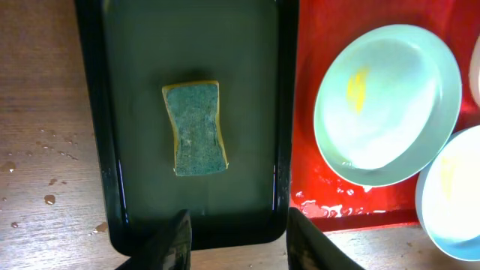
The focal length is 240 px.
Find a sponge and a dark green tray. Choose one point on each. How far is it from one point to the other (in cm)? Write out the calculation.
Sponge: at (190, 97), depth ≈ 23.5 cm
Dark green tray: at (159, 43), depth ≈ 24.3 cm
Difference in the image plane ≈ 6.5 cm
Depth difference = 24.3 - 23.5 = 0.8 cm
Distance = √(difference in the image plane² + depth difference²) = √(6.5² + 0.8²) = 6.5 cm
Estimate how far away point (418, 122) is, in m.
0.309
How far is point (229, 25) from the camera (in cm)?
24.9
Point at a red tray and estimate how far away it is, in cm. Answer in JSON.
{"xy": [342, 206], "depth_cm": 32.3}
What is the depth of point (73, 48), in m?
0.235
